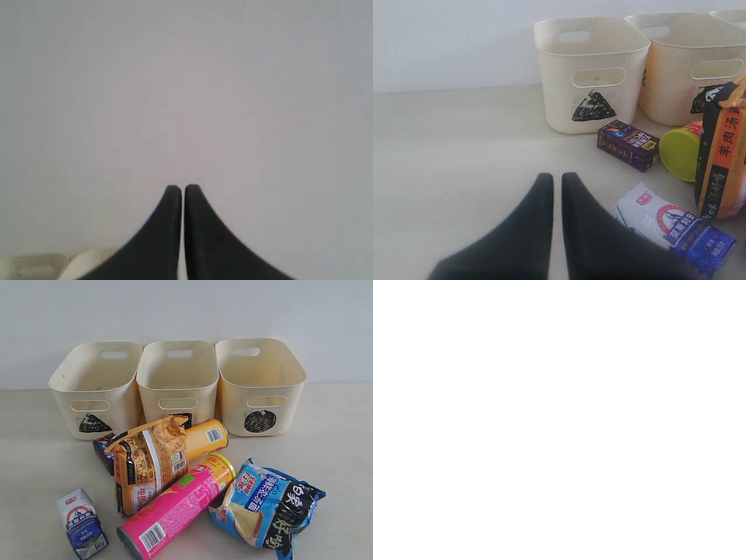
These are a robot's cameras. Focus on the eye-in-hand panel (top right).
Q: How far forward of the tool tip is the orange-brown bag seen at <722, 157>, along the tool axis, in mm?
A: 141
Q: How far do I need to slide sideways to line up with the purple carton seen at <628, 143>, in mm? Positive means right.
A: +96
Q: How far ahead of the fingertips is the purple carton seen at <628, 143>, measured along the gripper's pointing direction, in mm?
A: 268
